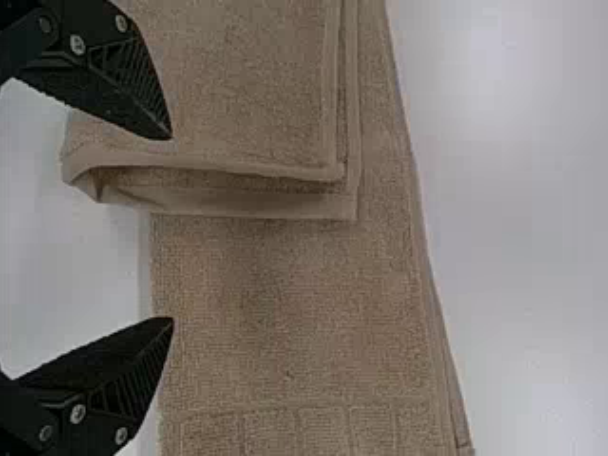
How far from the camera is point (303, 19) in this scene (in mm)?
290

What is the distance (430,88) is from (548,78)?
10.0 centimetres

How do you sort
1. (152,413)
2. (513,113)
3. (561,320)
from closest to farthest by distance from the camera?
(152,413)
(561,320)
(513,113)

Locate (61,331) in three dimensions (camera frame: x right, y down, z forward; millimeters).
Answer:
(-133, 57, 234)

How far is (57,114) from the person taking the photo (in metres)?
0.264

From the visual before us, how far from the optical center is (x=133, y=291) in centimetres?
24.3

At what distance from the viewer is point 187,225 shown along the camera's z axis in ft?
0.823

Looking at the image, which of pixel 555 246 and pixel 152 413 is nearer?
pixel 152 413

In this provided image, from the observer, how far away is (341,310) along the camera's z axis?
0.807ft

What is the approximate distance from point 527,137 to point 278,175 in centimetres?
18.8

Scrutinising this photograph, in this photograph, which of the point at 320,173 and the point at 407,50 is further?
the point at 407,50

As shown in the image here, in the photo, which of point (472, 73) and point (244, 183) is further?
point (472, 73)

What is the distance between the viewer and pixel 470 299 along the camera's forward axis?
259 mm

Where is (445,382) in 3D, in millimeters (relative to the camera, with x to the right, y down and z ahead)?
(83, 91, 237)

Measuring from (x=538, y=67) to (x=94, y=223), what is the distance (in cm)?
33.7

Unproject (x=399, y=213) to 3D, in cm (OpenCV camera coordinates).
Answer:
(6.2, -0.9, 26.1)

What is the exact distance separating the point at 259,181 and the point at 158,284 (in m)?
0.083

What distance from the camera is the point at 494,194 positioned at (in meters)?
0.279

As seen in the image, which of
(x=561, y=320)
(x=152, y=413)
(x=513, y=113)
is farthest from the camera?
(x=513, y=113)

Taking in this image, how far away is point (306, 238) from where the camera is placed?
255mm

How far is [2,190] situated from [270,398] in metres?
0.196

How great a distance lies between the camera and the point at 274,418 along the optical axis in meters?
0.224

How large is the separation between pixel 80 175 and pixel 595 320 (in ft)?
1.086
